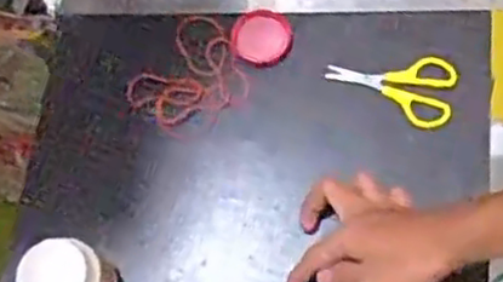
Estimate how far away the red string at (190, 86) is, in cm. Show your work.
Endpoints: (222, 24), (145, 117)
True span ≈ 11.1 cm
Apparent span = sqrt((222 - 145)^2 + (117 - 24)^2) = 121 px
Focal length ≈ 820 px
Distance from the camera = focal length * true span / apparent span = 820 * 11.1 / 121 = 75.2 cm
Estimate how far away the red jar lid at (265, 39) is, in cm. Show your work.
Endpoints: (230, 39), (293, 39)
True span ≈ 5.8 cm
Apparent span = 293 - 230 = 63 px
Distance from the camera = focal length * true span / apparent span = 820 * 5.8 / 63 = 75.5 cm
